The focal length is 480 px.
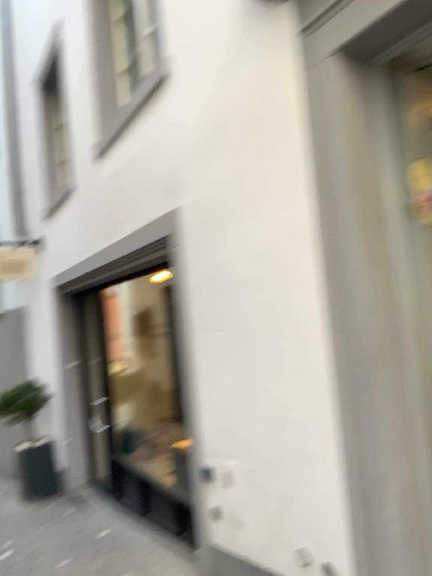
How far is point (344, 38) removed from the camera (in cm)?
172

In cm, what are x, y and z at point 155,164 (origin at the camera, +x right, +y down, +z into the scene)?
(-37, -73, 300)

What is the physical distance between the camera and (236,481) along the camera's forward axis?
2418 millimetres

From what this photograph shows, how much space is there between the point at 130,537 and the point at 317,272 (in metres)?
3.31

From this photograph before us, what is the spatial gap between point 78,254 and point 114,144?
129 centimetres

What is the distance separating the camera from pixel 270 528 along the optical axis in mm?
2189

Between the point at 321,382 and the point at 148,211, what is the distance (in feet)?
5.63

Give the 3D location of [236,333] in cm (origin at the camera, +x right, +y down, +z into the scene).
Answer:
(10, 25, 235)

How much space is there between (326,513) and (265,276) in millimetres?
978

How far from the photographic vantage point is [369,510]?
173cm

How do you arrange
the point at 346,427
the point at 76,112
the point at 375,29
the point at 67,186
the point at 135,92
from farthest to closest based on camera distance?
the point at 67,186, the point at 76,112, the point at 135,92, the point at 346,427, the point at 375,29

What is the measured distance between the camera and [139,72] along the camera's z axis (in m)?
3.41

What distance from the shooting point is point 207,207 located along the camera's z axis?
2502mm

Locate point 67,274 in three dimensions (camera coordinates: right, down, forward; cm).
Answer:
(-148, -7, 483)

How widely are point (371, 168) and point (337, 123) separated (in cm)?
22

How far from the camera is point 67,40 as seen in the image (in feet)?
14.4

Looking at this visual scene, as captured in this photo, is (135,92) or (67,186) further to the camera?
(67,186)

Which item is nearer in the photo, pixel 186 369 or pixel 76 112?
pixel 186 369

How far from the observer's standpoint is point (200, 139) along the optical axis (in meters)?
2.52

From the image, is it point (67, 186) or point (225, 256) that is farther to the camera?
point (67, 186)

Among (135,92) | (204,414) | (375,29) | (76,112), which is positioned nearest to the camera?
(375,29)

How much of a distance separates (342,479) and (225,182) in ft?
4.61

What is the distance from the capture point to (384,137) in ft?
6.30
